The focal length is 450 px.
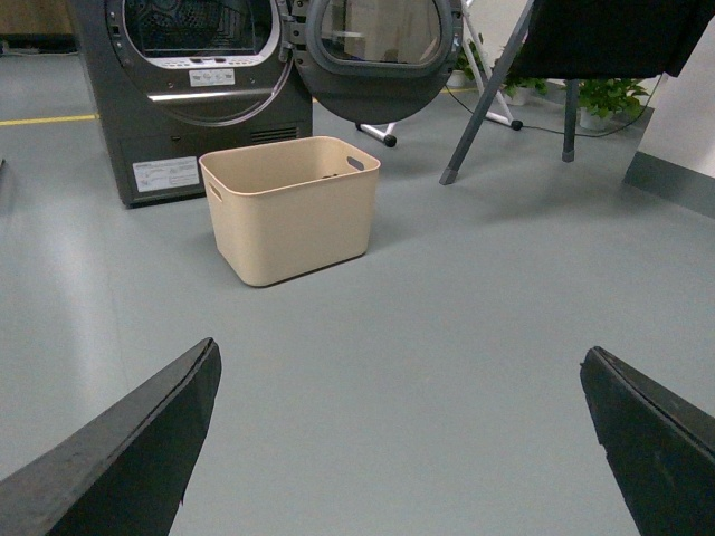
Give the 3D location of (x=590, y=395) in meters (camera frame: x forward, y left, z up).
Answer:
(0.100, -0.053, -0.027)

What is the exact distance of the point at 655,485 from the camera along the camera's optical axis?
0.258ft

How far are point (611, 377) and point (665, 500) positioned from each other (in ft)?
0.073

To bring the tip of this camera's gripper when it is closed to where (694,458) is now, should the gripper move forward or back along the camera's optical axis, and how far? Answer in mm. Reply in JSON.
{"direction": "back", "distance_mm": 30}

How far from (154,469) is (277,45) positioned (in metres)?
1.333

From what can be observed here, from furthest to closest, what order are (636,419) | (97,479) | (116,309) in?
(116,309)
(636,419)
(97,479)

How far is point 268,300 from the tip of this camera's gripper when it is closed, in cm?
89.2

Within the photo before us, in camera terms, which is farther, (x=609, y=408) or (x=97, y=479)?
(x=609, y=408)

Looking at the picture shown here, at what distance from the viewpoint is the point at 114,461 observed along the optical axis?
0.064 m

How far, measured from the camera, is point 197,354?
0.300ft

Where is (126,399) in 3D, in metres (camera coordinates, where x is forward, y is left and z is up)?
(0.077, 0.040, -0.022)

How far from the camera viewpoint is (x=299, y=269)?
1.033 meters

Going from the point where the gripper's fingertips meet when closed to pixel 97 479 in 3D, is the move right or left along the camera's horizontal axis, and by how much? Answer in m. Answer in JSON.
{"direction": "left", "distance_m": 0.046}

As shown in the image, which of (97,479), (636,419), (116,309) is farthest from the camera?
(116,309)

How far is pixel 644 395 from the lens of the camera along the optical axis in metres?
0.081

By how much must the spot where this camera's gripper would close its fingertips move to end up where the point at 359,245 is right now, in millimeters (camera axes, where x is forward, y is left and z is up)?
(1001, 4, 92)

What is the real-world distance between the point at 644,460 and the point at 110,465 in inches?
3.54

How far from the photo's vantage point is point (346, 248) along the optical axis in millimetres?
1084

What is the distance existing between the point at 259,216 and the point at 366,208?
26.8 centimetres

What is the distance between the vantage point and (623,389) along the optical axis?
0.279ft

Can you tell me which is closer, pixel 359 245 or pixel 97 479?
pixel 97 479

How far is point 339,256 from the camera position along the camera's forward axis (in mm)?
1083

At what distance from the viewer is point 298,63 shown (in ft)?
3.966

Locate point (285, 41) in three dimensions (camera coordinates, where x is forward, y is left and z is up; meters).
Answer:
(1.206, 0.194, 0.634)

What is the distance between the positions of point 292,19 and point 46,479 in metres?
1.322

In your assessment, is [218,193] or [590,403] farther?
[218,193]
